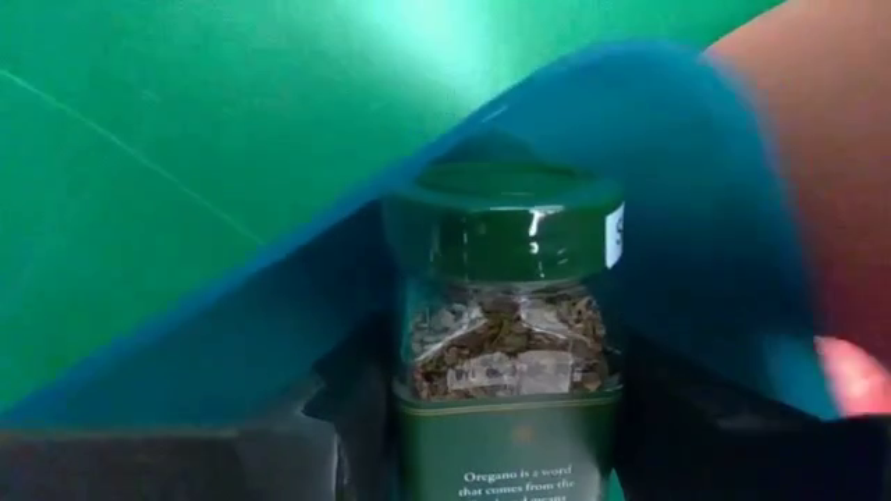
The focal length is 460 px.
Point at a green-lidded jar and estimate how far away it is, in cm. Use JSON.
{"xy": [506, 228], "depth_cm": 7.2}
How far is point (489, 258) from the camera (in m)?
0.073
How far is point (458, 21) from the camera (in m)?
0.120
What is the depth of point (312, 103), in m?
0.119
